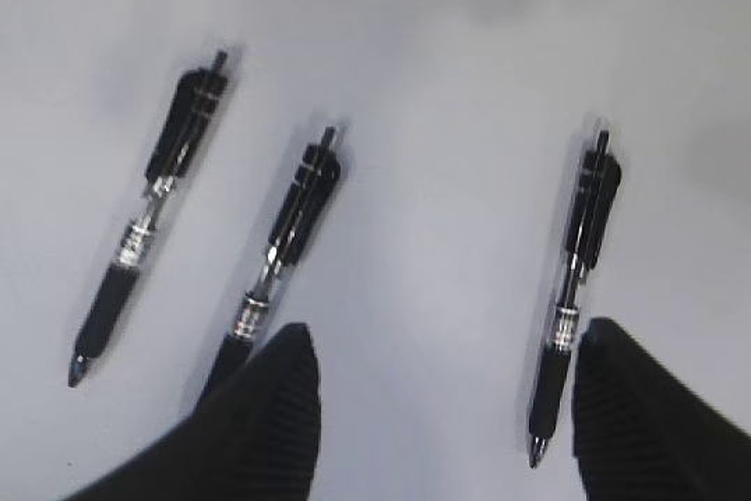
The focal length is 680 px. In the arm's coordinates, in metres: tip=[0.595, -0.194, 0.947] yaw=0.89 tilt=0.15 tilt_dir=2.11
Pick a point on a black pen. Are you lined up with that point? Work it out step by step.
Black pen: at (317, 173)
Where the gripper would land: (414, 149)
Offset right in the image ≈ -0.038 m
Offset up in the image ≈ -0.007 m
Image right, in the arm's axes = (cos(yaw), sin(yaw)) = (cos(0.89), sin(0.89)) = (0.629, 0.777)
Image up, in the arm's axes = (-sin(yaw), cos(yaw)) = (-0.777, 0.629)
Move = offset right * image right + offset up * image up = -0.038 * (0.629, 0.777) + (-0.007) * (-0.777, 0.629) = (-0.018, -0.034) m
New position = tip + move = (0.595, -0.194) + (-0.018, -0.034) = (0.577, -0.228) m
Distance to move = sqrt((-0.018)^2 + (-0.034)^2) = 0.038 m
Lined up (within 0.02 m)? 0.038 >= 0.02, so no
